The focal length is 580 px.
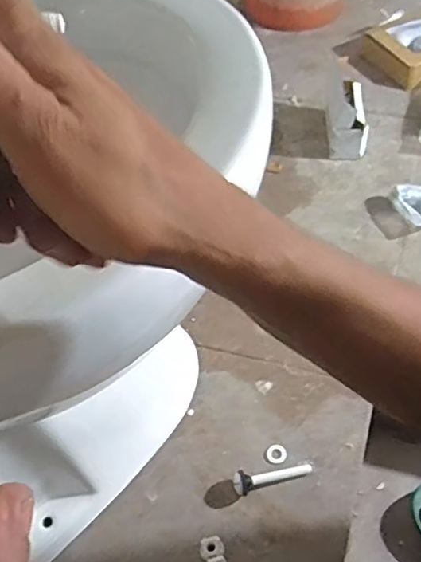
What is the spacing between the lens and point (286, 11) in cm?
107.1

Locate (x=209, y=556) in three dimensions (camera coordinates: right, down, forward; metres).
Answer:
(-0.001, 0.267, 0.542)

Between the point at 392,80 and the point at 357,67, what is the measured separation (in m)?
0.067

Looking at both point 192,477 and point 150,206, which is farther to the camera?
point 192,477

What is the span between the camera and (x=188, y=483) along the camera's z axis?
59.7 centimetres

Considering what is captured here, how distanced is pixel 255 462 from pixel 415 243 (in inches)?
14.51

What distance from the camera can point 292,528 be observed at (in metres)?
0.558

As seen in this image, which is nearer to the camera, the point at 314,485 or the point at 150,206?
the point at 150,206

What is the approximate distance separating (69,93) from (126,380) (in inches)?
18.30

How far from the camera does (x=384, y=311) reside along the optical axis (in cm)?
25.8

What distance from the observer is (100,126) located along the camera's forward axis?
7.73 inches

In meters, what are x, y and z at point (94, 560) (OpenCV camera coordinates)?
(-0.115, 0.275, 0.558)

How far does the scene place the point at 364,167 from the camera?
2.827 feet

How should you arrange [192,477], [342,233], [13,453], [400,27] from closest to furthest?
1. [13,453]
2. [192,477]
3. [342,233]
4. [400,27]

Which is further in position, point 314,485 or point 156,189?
point 314,485

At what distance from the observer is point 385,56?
0.973 metres

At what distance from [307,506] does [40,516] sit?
266 mm

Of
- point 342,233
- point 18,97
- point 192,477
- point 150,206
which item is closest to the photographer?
point 18,97

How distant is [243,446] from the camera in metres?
0.618

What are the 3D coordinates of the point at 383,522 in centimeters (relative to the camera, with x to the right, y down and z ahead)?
(19.9, 27.9, 63.4)

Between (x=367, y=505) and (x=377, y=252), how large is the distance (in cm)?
32.8

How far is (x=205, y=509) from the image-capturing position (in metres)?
0.577

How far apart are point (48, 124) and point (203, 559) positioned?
48.0 cm
